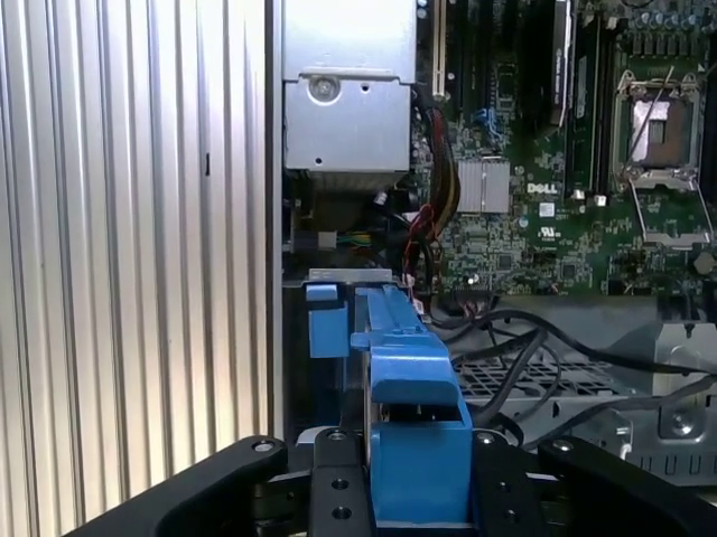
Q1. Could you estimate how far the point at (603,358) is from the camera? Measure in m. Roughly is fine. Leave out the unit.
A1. 0.36

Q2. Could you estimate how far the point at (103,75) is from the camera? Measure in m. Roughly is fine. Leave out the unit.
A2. 0.36

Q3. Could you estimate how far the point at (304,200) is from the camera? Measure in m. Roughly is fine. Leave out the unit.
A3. 0.26

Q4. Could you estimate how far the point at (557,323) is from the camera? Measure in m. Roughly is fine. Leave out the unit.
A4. 0.40

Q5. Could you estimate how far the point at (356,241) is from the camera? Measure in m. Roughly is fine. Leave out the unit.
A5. 0.31

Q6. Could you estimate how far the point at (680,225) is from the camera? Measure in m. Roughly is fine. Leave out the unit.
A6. 0.39

